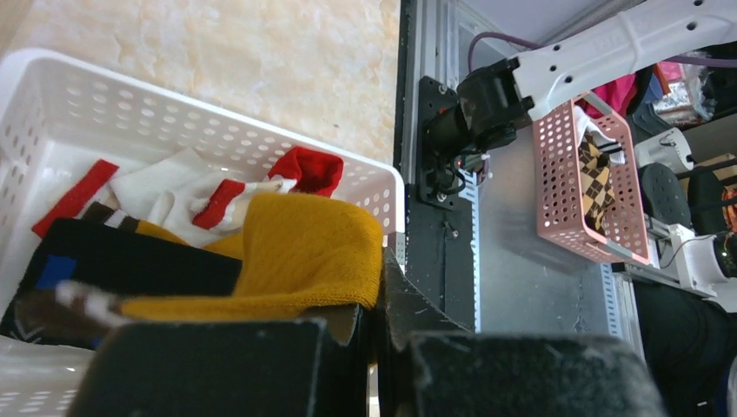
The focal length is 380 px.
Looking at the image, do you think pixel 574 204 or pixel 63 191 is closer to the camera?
pixel 63 191

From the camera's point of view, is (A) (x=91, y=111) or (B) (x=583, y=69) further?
(B) (x=583, y=69)

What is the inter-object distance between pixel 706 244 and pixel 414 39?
0.810 m

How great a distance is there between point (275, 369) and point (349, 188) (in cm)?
37.3

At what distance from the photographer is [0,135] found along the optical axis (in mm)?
211

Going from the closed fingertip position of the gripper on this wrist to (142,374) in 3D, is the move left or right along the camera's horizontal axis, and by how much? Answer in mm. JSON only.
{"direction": "left", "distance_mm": 19}

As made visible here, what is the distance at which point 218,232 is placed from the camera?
30.3 centimetres

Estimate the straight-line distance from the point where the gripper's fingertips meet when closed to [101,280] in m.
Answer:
0.206

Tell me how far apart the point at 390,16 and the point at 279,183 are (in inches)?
15.28

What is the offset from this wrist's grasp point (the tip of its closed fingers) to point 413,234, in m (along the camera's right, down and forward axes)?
(0.048, 0.014, 0.317)

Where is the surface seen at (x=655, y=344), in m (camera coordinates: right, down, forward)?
(0.589, 0.285, 0.778)

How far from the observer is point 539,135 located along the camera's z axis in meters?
0.673

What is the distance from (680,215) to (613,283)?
1.182 meters

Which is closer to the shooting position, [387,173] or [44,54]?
[44,54]

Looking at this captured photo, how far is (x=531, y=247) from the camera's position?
1.974 feet

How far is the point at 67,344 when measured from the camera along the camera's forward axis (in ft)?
0.759

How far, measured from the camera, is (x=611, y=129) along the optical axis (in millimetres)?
750

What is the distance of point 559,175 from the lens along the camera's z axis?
61.2 centimetres

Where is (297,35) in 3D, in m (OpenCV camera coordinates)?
(-0.093, -0.208, 0.449)

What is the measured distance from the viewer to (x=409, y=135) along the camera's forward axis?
1.673 feet

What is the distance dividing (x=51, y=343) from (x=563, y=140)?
2.239 ft

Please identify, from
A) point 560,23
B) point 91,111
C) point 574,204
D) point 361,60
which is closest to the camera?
point 91,111

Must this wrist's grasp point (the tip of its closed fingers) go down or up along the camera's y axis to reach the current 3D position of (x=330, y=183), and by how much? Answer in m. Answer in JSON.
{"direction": "up", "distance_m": 0.041}

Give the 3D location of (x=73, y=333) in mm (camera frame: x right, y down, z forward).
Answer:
(-189, 78, 232)

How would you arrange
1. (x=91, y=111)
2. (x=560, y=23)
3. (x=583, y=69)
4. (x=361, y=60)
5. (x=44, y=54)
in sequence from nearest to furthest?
1. (x=44, y=54)
2. (x=91, y=111)
3. (x=583, y=69)
4. (x=361, y=60)
5. (x=560, y=23)

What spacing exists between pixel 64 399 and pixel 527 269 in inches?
21.84

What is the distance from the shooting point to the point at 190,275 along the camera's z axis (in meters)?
0.264
